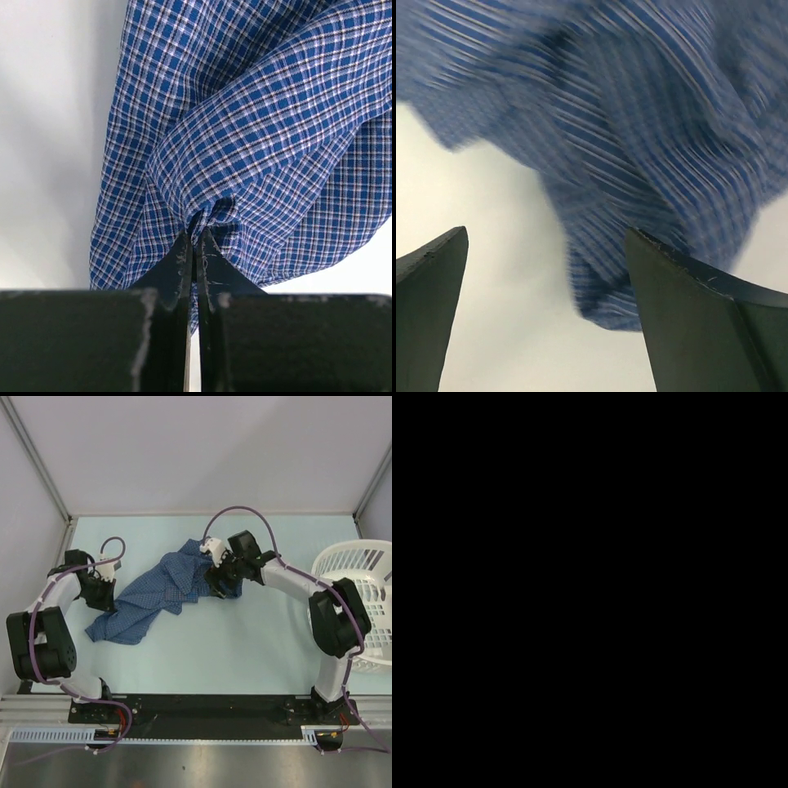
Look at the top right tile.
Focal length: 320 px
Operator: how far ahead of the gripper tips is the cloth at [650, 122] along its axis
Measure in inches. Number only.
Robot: 2.9
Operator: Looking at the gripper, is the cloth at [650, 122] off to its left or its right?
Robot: right
